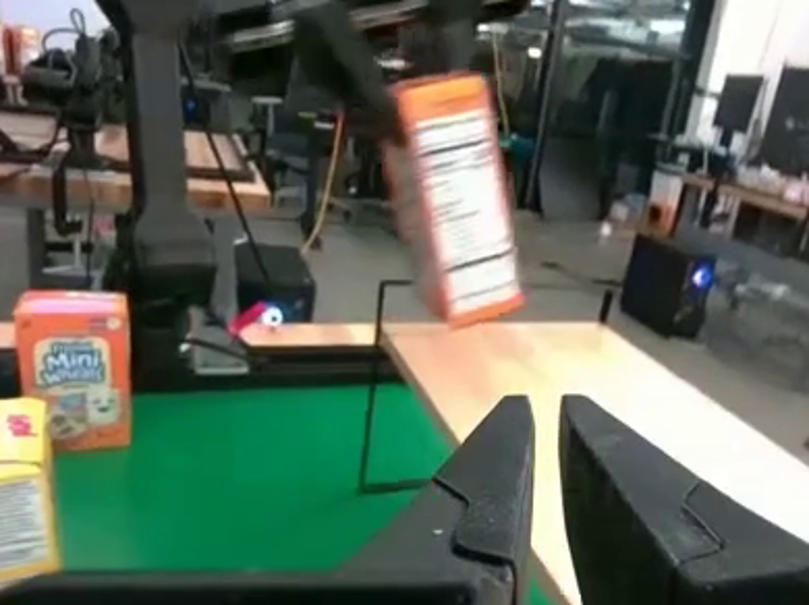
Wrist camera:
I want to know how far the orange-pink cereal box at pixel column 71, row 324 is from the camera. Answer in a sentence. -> Measured from the camera, the orange-pink cereal box at pixel column 71, row 324 is 50.4 cm away.
